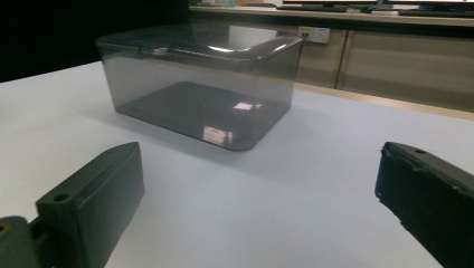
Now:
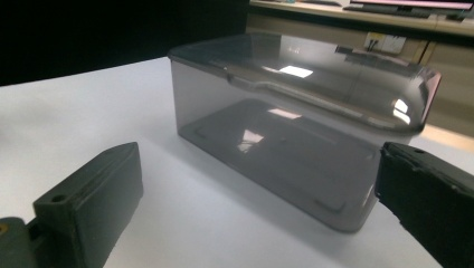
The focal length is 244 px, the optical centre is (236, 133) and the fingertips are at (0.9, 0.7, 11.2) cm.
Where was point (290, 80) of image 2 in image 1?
[187, 46]
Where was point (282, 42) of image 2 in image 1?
[195, 27]
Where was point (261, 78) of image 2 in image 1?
[163, 46]
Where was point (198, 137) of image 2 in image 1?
[134, 111]
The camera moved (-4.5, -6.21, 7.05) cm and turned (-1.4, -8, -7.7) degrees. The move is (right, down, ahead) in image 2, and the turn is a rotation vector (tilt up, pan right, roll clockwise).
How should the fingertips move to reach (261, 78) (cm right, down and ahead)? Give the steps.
Same point in image 1: (163, 46)
Lens distortion: small
Corrected for the turn = (163, 46) rotated by (1.4, 8, 7.7) degrees = (211, 35)
Shift in x = 211 − 261 = -50 px
Pixels from centre = 211 − 236 = -25 px
Depth = (focal length × move right − pixels from centre × move ahead) / shift = (244 × (-4.5) − (-25) × 7.05) / (-50) = (-1098 − (-176.25)) / (-50) = -921.75 / (-50) = 18.4 cm
Right of the camera = (x − centre x) × depth / focal length = (261 − 236) × 18.4 / 244 = 1.9 cm
Down from the camera = (y − centre y) × depth / focal length = (78 − 133) × 18.4 / 244 = -4.1 cm
Offset = (right, down, depth) − fingertips = (1.9, -4.1, 18.4) − (0.9, 0.7, 11.2) = (1.0, -4.8, 7.2) cm
Would closing now pinch that exact spot? no
